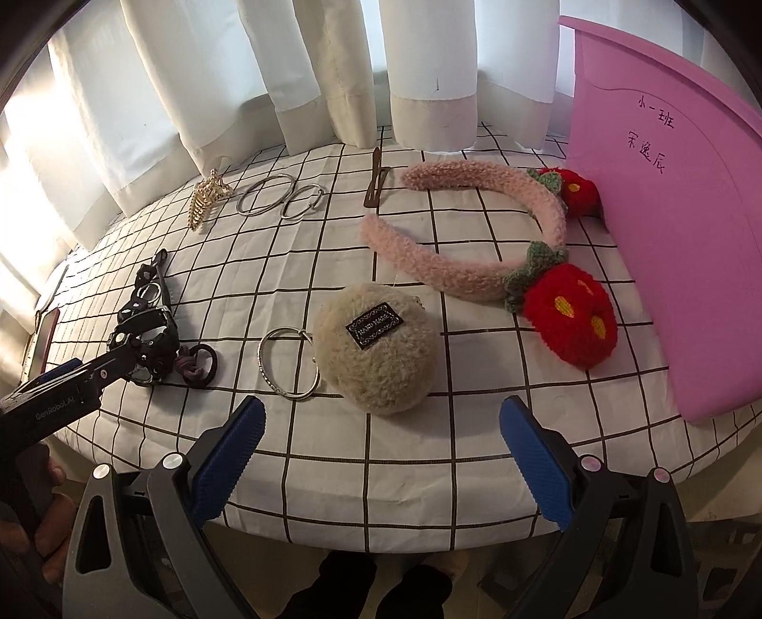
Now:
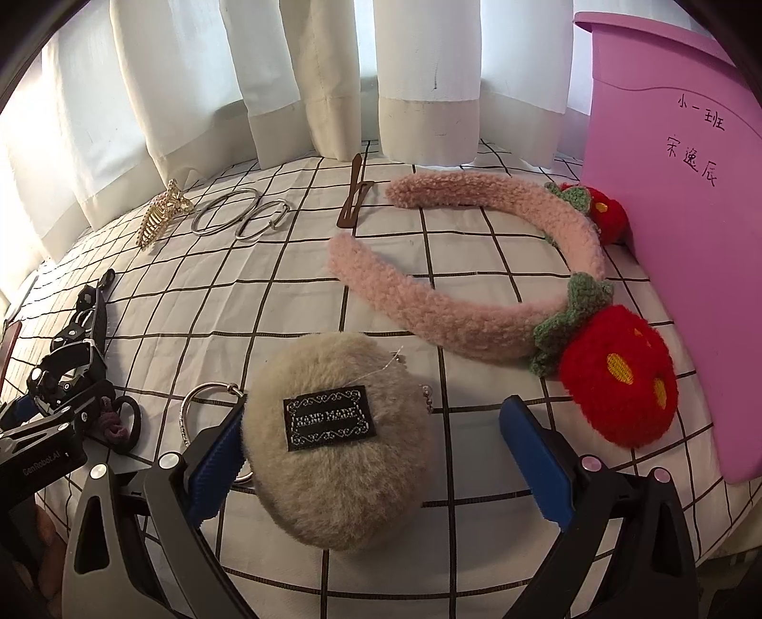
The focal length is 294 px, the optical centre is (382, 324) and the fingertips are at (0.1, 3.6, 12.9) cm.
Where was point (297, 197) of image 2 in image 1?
[328, 182]
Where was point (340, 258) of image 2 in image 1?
[370, 232]
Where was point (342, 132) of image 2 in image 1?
[360, 124]
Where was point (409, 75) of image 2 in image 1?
[415, 79]
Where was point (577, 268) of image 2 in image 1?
[541, 237]
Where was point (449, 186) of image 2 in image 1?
[450, 172]
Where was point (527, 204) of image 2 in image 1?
[512, 186]
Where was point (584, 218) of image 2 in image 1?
[554, 197]
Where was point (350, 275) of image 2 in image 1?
[378, 244]
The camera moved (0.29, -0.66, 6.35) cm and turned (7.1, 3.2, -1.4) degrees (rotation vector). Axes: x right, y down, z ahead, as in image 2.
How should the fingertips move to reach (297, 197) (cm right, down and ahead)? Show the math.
Same point in image 1: (328, 182)
Lens distortion: too large to triangulate
Depth: about 22.3 cm
Right of the camera: about -7.2 cm
Down from the camera: about -10.7 cm
From the fingertips = (right, down, depth) - fingertips = (-7.2, -10.7, 22.3) - (0.1, 3.6, 12.9) = (-7.3, -14.3, 9.4) cm
Between the fingers? no
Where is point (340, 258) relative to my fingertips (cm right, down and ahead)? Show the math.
Same point in image 1: (370, 232)
Lens distortion: small
Without the rotation = (370, 232) rotated by (-7.1, -3.2, 1.4) degrees = (356, 270)
Disparity in x = 356 - 340 = 16 px
Pixels from centre = 356 - 382 = -26 px
Depth = (focal length * move right - pixels from centre * move ahead) / disparity = (294 * 0.29 - (-26) * 6.35) / 16 = (85.26 - (-165.1)) / 16 = 250.36 / 16 = 15.6 cm
Right of the camera = (x - centre x) * depth / focal length = (340 - 382) * 15.6 / 294 = -2.2 cm
Down from the camera = (y - centre y) * depth / focal length = (258 - 324) * 15.6 / 294 = -3.5 cm
From the fingertips = (right, down, depth) - fingertips = (-2.2, -3.5, 15.6) - (0.1, 3.6, 12.9) = (-2.3, -7.1, 2.7) cm
Between the fingers? no
